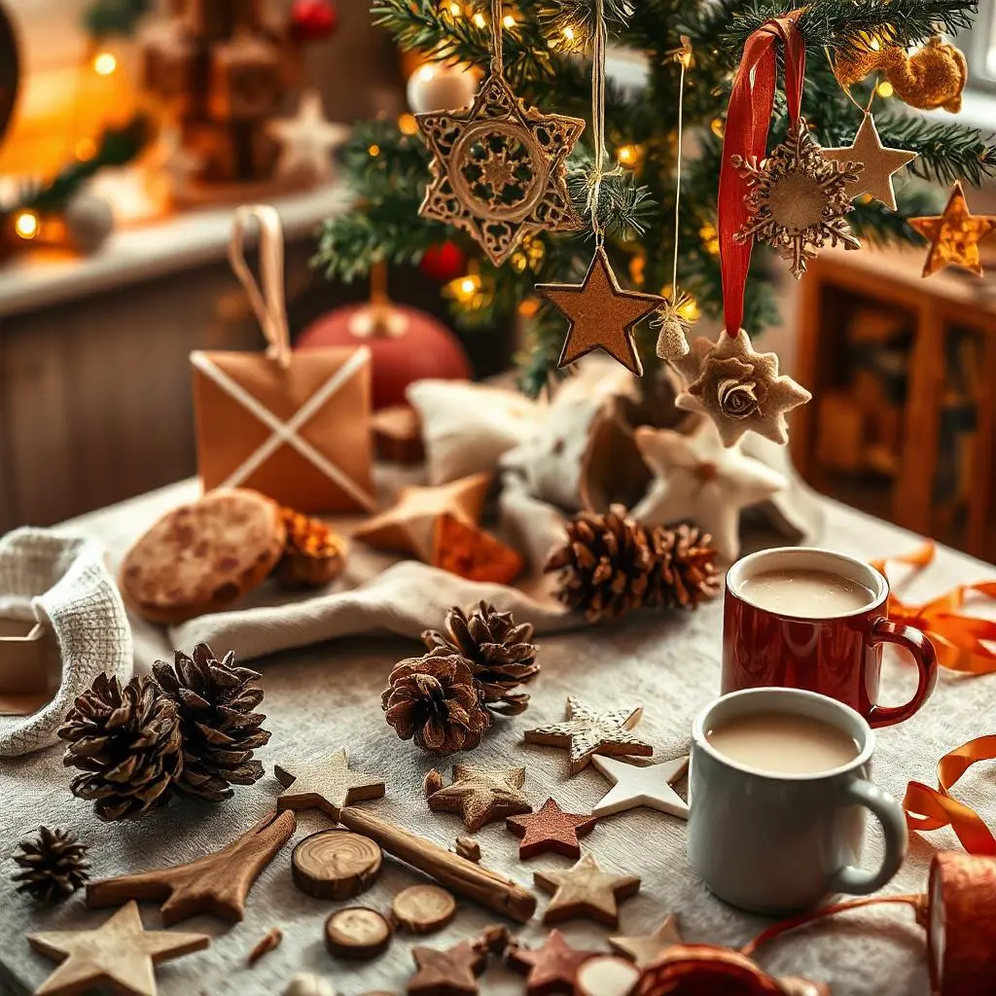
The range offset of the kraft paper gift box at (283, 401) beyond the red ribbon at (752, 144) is 0.34 meters.
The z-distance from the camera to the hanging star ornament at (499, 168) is 1.27 meters.
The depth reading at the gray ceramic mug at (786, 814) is 1.10 meters.
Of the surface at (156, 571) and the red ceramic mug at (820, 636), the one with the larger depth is the surface at (156, 571).
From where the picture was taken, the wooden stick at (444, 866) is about 1.16 meters away.
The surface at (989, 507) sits 1.90 meters from the camera.
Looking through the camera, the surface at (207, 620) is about 1.37 meters away.
